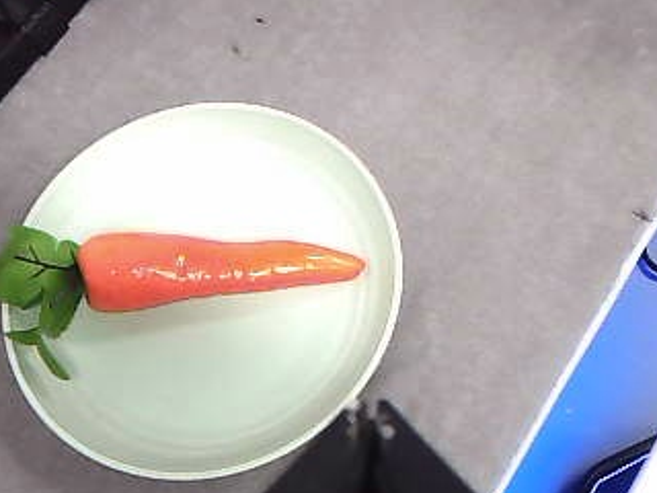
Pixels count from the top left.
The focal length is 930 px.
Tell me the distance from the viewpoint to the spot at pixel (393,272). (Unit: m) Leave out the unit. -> 0.460
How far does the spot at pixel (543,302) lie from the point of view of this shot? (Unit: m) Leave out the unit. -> 0.467
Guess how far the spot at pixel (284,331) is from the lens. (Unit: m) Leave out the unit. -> 0.469
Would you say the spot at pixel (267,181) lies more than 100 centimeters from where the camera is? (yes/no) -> No
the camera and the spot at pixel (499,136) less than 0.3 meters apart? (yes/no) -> No
